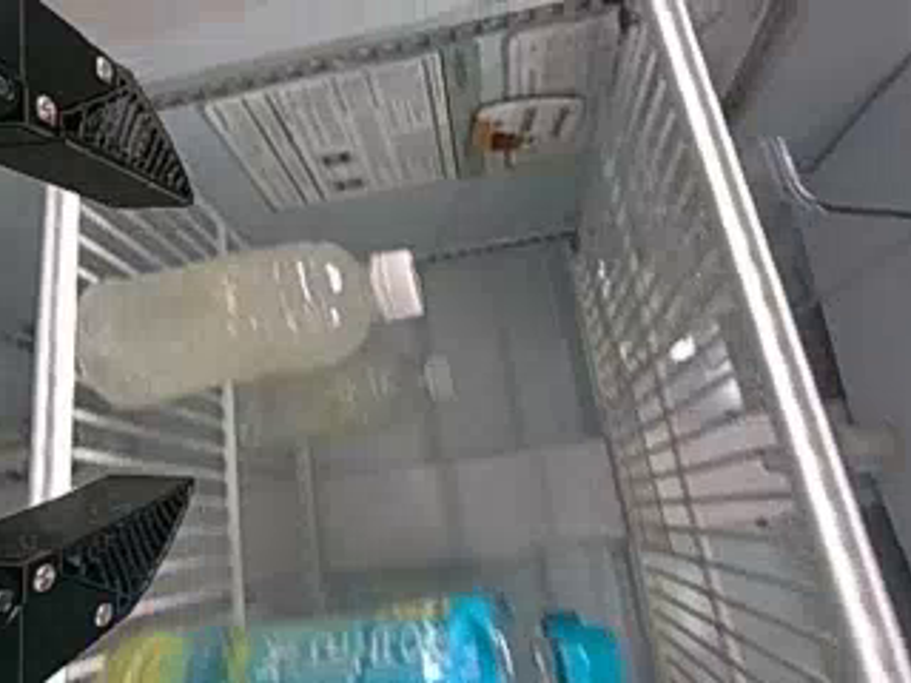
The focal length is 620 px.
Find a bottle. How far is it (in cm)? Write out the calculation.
Position in the image: (249, 317)
Edges: (80, 354), (417, 281)
Span in pixels = √((417 - 80)² + (354 - 281)²) = 345 px
True span ≈ 15.4 cm
Depth = focal length · true span / span in pixels = 620 · 15.4 / 345 = 27.7 cm
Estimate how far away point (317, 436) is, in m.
0.431
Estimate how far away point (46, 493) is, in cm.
24.1
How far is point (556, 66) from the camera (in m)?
0.360
